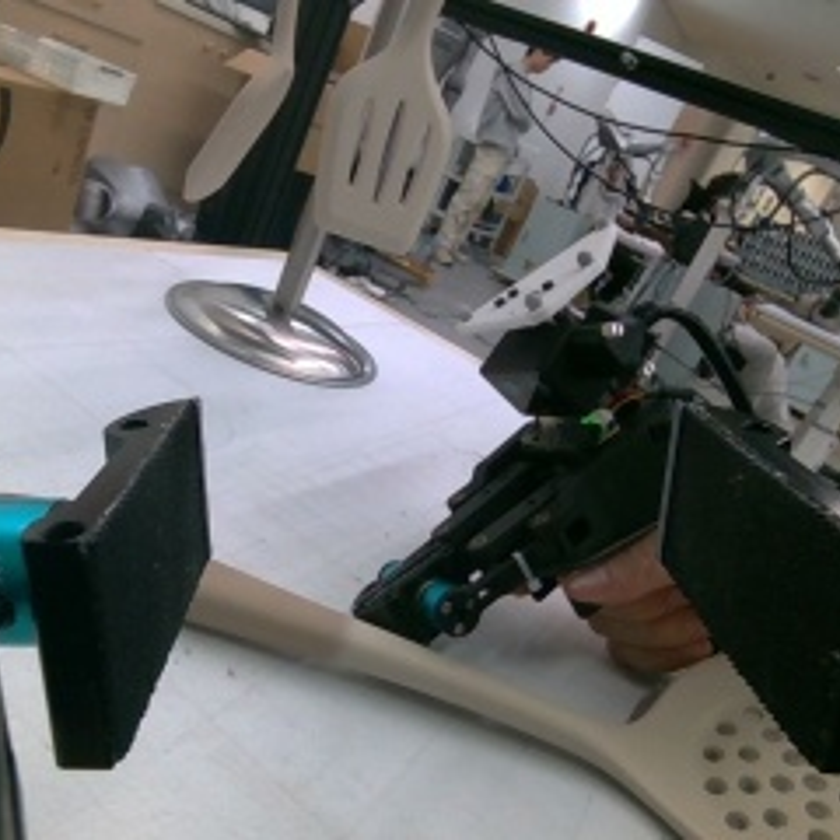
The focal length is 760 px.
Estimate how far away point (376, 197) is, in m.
0.415
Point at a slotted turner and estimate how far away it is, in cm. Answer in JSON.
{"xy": [701, 757], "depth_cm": 25.2}
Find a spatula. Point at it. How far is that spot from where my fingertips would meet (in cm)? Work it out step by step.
Where the fingertips would meet: at (428, 469), depth ≈ 11.4 cm
Spatula: at (386, 124), depth ≈ 39.9 cm
Ahead = object depth - fingertip depth = 39.9 - 11.4 = 28.5 cm
Right of the fingertips ≈ 0.2 cm
Down from the fingertips ≈ -16.3 cm
Distance = √(ahead² + right² + down²) = √(28.5² + 0.2² + (-16.3)²) = 32.8 cm
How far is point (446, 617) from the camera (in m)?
0.243
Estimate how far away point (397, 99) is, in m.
0.394
